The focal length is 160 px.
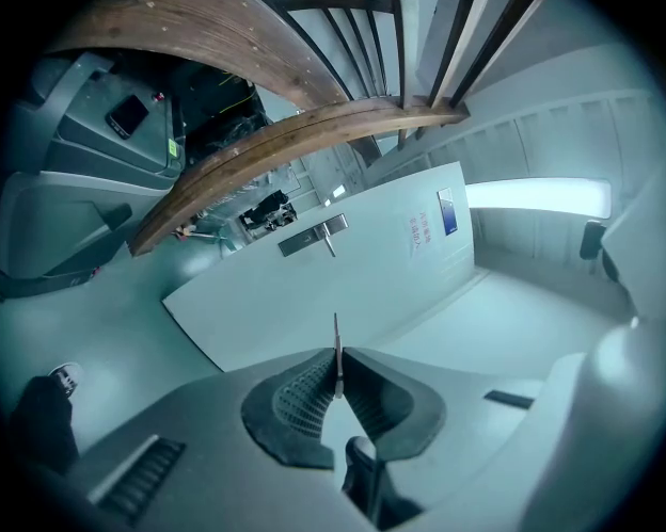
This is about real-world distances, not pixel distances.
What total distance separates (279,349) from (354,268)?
683 millimetres

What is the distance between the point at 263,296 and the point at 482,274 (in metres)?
1.639

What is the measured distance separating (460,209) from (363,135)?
79.2 cm

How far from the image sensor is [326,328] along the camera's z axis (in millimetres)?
932

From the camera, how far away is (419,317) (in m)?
1.037

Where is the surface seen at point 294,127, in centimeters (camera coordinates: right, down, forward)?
(-18.0, -63.6, 59.5)

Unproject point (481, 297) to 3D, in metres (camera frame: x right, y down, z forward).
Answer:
(1.059, 0.228, 0.890)

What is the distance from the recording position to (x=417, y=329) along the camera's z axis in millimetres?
957

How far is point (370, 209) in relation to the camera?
78.6 centimetres

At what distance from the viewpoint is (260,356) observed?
35.76 inches

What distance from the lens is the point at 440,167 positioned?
0.786 metres

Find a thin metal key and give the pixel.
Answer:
(337, 340)

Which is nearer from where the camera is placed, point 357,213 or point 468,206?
point 357,213

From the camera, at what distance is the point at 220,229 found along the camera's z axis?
1731 mm

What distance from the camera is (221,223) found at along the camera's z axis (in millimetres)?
1464

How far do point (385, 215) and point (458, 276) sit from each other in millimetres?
796

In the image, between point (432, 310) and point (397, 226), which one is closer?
point (397, 226)

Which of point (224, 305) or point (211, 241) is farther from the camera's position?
point (211, 241)

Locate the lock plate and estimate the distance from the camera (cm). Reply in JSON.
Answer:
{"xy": [310, 238], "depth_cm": 76.8}
